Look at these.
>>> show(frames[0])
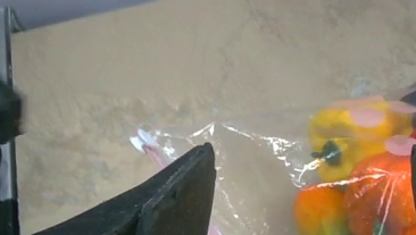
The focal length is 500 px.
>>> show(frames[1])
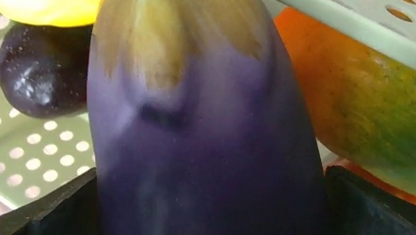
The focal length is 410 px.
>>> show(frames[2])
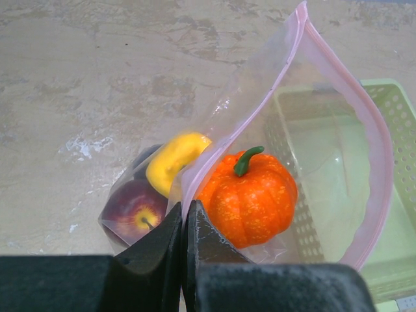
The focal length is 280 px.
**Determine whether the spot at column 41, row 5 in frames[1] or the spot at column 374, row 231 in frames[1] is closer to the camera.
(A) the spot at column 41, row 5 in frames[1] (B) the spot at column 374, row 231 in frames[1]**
B

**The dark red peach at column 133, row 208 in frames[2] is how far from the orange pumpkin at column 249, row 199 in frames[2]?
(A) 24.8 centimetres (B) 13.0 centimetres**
B

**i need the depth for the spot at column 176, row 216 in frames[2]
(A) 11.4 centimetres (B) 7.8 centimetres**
A

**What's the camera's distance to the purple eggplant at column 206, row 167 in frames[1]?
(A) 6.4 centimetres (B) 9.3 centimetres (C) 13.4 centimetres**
B

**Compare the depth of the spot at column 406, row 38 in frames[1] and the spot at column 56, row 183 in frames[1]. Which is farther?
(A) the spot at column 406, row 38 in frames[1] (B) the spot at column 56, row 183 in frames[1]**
B

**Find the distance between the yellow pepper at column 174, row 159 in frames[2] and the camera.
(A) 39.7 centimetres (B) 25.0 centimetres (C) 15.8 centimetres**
B

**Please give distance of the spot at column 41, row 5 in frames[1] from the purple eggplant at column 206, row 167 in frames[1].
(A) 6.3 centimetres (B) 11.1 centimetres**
B

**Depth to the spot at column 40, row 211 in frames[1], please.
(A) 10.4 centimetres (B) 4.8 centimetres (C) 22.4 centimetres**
A

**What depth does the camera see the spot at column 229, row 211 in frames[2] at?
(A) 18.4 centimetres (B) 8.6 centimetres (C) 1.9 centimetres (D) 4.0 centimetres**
A

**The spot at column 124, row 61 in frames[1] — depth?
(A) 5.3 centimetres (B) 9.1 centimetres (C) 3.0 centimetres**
B

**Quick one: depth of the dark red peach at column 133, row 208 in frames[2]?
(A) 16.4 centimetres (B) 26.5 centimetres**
B

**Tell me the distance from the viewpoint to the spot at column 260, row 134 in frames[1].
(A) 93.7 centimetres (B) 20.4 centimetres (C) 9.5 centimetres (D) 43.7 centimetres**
C

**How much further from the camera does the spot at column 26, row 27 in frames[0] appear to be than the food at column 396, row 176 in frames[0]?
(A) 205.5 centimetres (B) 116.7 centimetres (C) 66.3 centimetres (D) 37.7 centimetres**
D

